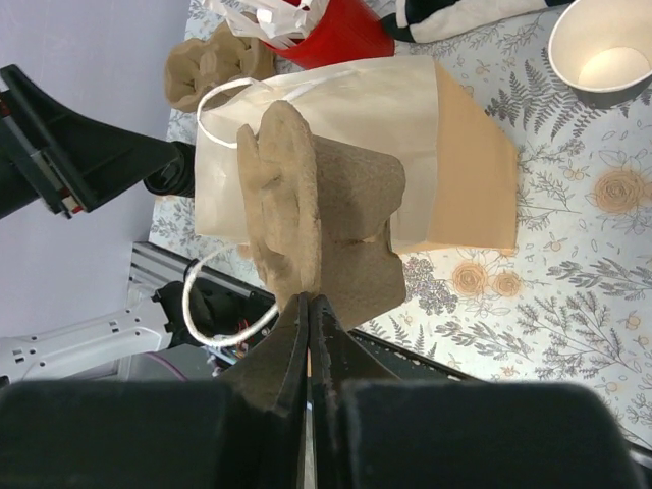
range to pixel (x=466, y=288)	52.5 cm.
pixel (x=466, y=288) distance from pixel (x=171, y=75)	57.2 cm.
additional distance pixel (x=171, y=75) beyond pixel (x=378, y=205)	55.4 cm.
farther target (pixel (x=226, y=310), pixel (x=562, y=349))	Pixel (x=226, y=310).
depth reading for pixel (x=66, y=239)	77.4 cm.
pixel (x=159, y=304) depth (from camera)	59.1 cm.
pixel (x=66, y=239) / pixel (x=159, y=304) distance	31.5 cm.
